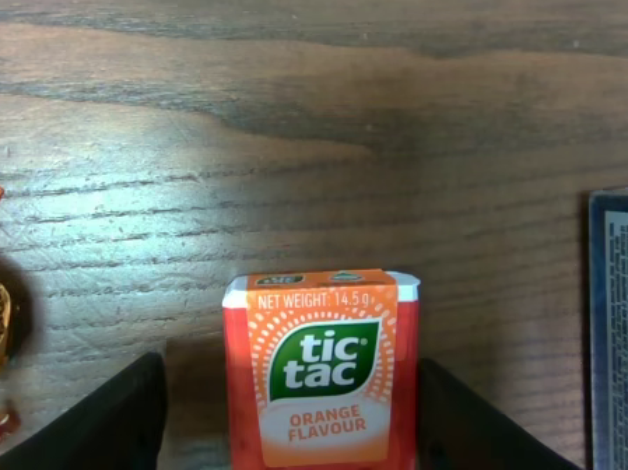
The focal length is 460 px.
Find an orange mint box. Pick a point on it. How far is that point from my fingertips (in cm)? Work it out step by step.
Where the fingertips would meet: at (281, 387), depth ≈ 9.6 cm
Orange mint box: at (319, 325), depth ≈ 8.5 cm
Ahead = object depth − fingertip depth = 8.5 − 9.6 = -1.1 cm
Right of the fingertips ≈ 0.7 cm
Down from the fingertips ≈ -1.6 cm
Distance = √(ahead² + right² + down²) = √((-1.1)² + 0.7² + (-1.6)²) = 2.1 cm
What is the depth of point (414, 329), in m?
0.087
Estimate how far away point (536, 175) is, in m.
0.106
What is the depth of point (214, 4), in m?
0.099
